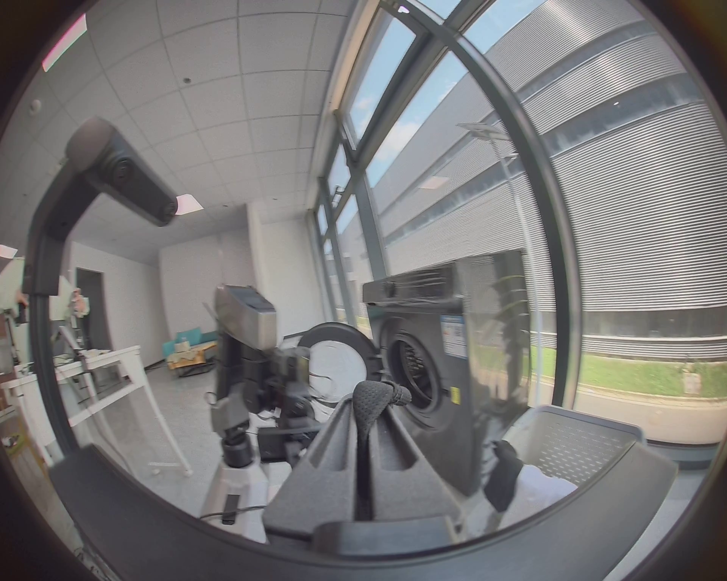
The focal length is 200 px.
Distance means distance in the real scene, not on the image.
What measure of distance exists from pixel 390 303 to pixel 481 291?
33.3cm

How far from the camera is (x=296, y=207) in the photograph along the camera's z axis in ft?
13.726

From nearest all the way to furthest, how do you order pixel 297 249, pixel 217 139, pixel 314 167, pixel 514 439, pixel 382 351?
pixel 514 439 < pixel 382 351 < pixel 217 139 < pixel 314 167 < pixel 297 249

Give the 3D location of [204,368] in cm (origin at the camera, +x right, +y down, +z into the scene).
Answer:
(-343.7, 172.4, 338.7)

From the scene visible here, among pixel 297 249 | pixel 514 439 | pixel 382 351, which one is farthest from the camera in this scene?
pixel 297 249

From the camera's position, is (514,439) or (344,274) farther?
(344,274)

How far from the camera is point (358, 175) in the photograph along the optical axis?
183.6 cm

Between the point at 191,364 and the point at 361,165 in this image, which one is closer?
the point at 361,165

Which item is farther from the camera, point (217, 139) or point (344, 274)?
point (344, 274)

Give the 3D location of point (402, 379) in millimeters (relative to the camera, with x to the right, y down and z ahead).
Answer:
(187, 433, 879)

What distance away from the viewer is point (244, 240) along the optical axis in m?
4.429

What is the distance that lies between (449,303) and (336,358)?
659 mm

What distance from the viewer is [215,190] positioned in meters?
2.646

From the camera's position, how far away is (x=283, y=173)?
2.868 metres

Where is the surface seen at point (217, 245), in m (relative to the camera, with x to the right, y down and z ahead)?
(-3.653, -1.092, 4.214)

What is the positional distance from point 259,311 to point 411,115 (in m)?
1.456

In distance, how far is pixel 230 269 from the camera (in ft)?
14.151

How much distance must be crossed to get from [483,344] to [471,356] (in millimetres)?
50

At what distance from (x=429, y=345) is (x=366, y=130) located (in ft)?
5.910

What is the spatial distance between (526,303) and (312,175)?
362.9 cm

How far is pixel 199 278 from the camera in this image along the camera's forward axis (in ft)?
13.305

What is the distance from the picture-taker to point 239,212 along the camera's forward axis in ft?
11.872

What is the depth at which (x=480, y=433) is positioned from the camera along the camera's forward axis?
0.442 meters
